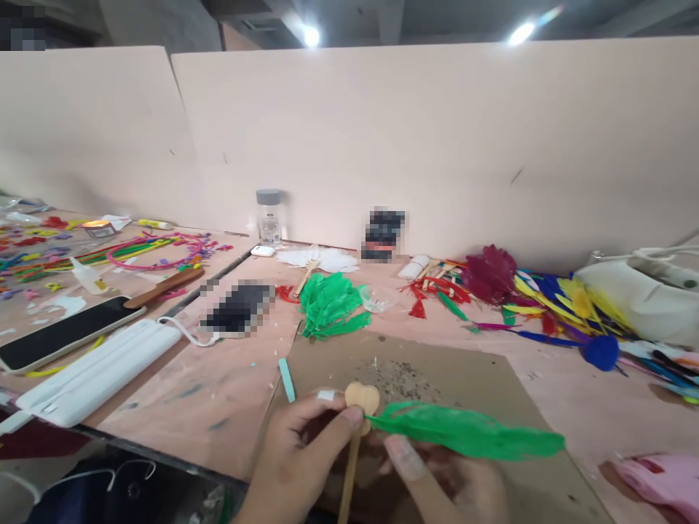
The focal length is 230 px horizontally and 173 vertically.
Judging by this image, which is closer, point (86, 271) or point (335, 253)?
point (86, 271)

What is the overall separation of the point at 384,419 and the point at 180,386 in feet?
0.812

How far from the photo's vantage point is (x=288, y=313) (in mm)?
403

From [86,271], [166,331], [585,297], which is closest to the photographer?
[166,331]

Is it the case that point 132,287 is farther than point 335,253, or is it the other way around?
point 335,253

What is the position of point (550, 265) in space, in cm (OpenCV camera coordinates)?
(46.8, 1.1, 62.5)

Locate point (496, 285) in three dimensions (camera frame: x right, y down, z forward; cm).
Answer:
(30.7, 6.6, 54.4)

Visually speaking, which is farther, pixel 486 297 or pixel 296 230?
pixel 296 230

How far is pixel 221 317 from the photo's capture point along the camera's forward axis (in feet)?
1.219

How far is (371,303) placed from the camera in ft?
1.478

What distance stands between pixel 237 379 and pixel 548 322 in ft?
1.805

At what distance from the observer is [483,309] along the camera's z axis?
499mm

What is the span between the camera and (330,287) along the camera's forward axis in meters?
0.449

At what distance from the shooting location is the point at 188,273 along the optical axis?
47.0cm

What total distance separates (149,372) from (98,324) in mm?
317

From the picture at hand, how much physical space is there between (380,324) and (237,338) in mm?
239

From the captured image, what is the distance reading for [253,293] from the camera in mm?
443

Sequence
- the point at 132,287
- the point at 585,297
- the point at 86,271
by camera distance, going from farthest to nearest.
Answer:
1. the point at 585,297
2. the point at 132,287
3. the point at 86,271

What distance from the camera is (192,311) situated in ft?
1.227

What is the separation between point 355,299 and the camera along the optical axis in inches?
18.05

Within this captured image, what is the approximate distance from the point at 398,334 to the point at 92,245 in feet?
2.712

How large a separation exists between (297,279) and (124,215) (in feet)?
2.421

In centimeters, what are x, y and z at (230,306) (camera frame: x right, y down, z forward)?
(-22.0, 10.9, 40.1)
